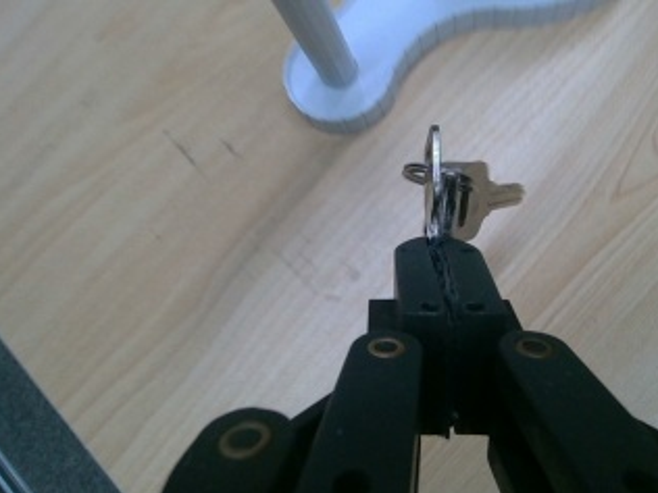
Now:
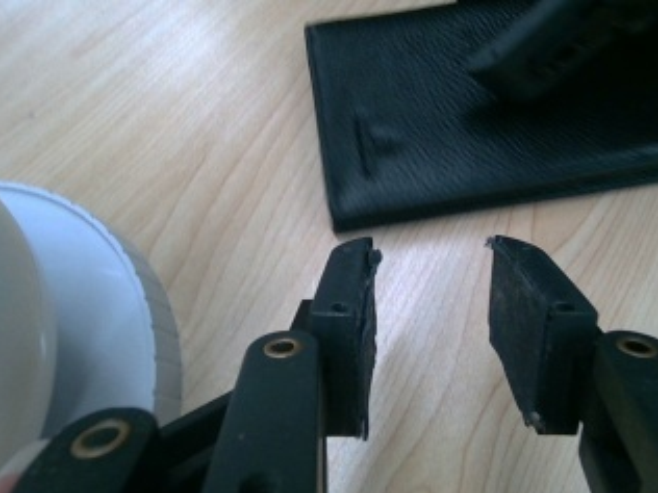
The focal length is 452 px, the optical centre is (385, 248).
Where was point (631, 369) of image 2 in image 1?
on the gripper
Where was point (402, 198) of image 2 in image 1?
out of view
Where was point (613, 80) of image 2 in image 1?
out of view
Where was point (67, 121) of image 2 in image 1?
out of view
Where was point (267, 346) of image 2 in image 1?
on the gripper
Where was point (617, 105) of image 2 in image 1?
out of view
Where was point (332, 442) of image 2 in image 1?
out of view
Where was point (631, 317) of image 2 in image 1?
out of view
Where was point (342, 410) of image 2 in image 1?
on the gripper
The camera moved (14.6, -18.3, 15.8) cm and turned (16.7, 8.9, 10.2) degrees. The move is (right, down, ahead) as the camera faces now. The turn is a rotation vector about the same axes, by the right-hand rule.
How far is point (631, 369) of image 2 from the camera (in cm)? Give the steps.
Same point in image 1: it moves with the camera, so can't triangulate
Estimated depth ≈ 6.4 cm
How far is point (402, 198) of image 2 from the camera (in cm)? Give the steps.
Same point in image 1: out of view, so can't triangulate
Estimated depth ≈ 15.4 cm
